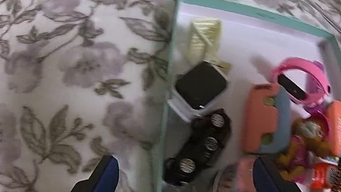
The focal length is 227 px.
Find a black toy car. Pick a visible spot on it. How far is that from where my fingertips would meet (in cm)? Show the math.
Where the fingertips would meet: at (183, 159), depth ≈ 13.1 cm
Black toy car: at (200, 146), depth ≈ 16.8 cm
Ahead = object depth − fingertip depth = 16.8 − 13.1 = 3.7 cm
Right of the fingertips ≈ 1.3 cm
Down from the fingertips ≈ 0.0 cm
Distance = √(ahead² + right² + down²) = √(3.7² + 1.3² + 0.0²) = 3.9 cm
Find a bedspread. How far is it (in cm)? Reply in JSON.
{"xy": [20, 68], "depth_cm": 20.4}
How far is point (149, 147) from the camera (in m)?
0.194
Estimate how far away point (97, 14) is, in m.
0.251
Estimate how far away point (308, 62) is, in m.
0.203
